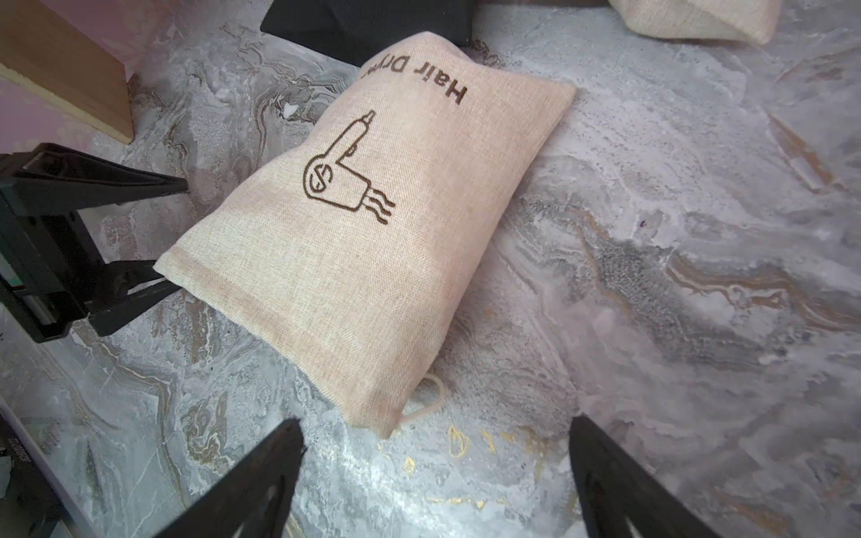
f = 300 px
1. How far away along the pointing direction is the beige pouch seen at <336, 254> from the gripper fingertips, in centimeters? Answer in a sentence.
The forward distance from the fingertips along the gripper's axis to the beige pouch seen at <336, 254> is 8.9 centimeters.
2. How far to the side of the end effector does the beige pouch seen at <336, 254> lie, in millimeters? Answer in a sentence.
To line the gripper up with the beige pouch seen at <336, 254>, it needs to move 54 millimeters left.
